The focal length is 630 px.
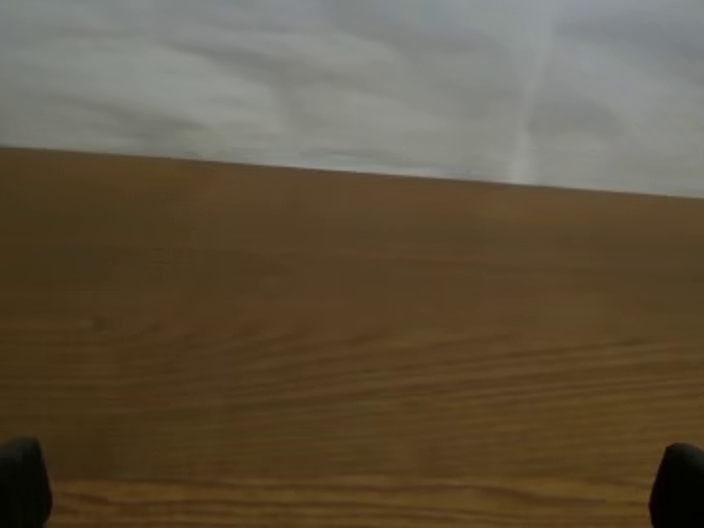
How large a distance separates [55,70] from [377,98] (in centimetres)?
30.0

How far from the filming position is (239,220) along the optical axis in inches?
20.81

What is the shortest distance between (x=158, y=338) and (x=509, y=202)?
38.5cm

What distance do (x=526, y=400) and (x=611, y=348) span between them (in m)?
0.098

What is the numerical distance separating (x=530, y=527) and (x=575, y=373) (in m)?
0.134

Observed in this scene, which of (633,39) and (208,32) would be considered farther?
(633,39)

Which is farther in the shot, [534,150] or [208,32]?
[534,150]

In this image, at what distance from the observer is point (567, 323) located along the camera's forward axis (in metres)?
0.459

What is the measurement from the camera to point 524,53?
600 mm

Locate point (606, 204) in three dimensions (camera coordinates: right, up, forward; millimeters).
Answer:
(265, 62, 659)

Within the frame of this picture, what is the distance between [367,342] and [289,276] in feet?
0.293

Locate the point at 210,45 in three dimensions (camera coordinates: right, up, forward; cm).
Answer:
(-13.0, 20.0, 56.8)

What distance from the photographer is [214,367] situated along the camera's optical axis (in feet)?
1.218

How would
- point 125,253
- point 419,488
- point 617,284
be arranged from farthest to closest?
point 617,284
point 125,253
point 419,488

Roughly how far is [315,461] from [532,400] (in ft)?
0.466

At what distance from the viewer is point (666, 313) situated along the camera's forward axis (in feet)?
1.608

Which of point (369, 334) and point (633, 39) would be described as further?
point (633, 39)

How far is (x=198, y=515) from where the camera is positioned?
0.938 ft

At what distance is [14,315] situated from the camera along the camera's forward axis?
0.388 meters

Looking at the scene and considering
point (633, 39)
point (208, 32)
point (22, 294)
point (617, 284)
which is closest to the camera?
point (22, 294)

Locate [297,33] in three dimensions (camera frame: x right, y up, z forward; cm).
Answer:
(-5.0, 21.1, 57.1)

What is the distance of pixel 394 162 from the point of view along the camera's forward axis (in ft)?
2.130

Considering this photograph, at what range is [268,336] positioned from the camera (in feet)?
1.323
